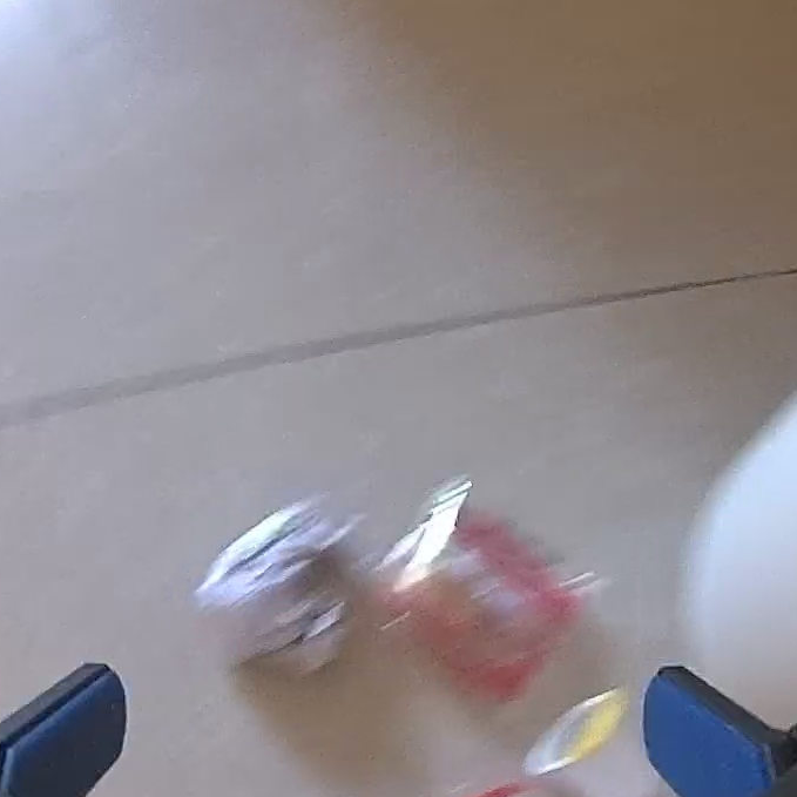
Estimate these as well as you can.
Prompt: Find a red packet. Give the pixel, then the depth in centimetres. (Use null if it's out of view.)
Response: (485, 609), 39.3 cm

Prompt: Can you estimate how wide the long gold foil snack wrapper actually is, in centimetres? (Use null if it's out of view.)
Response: null

